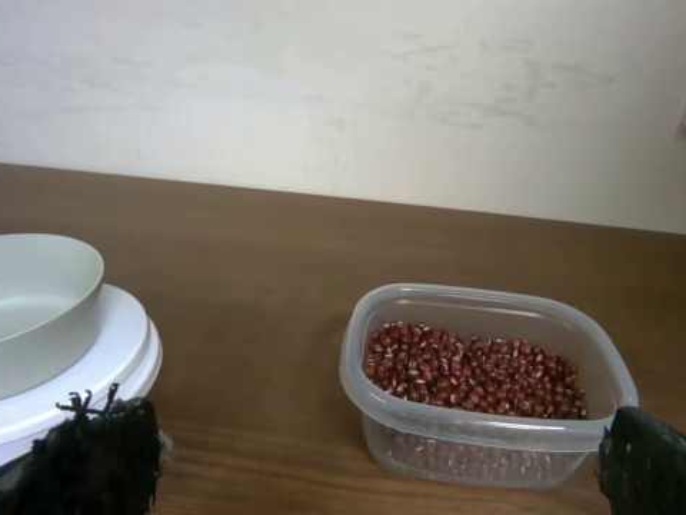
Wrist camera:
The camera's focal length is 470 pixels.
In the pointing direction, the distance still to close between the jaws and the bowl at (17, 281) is 19.9 cm.
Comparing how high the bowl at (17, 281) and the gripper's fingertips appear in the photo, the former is higher.
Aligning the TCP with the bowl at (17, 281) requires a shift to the left.
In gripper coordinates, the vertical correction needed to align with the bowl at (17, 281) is 7.1 cm down.
